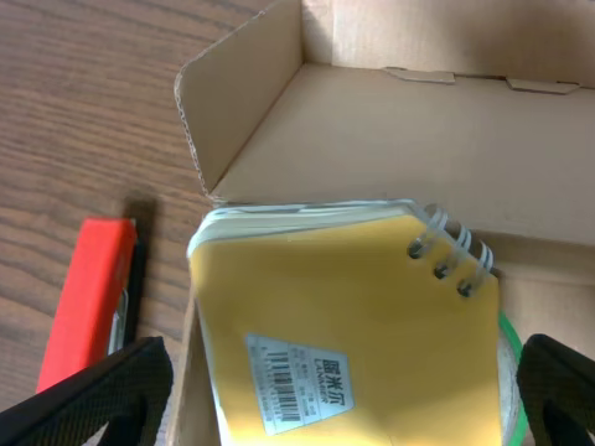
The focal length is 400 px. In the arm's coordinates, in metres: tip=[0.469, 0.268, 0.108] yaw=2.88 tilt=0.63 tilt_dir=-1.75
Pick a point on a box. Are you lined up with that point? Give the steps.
Box: pixel (538, 113)
Spot straight below the gripper: (358, 333)
Error right in the image ≈ 0.083 m
Error up in the image ≈ 0.100 m
Image right, in the arm's axes = (cos(yaw), sin(yaw)) = (cos(2.88), sin(2.88)) = (-0.966, 0.259)
Image up, in the arm's axes = (-sin(yaw), cos(yaw)) = (-0.259, -0.966)
Move = error right · image right + error up · image up = 0.083 · (-0.966, 0.259) + 0.100 · (-0.259, -0.966) = (-0.106, -0.075) m
Target = tip + move = (0.469, 0.268) + (-0.106, -0.075) = (0.363, 0.193) m
Length of the move = √((-0.106)² + (-0.075)²) = 0.130 m
Lined up (within 0.02 m)? 0.130 ≥ 0.02, so no
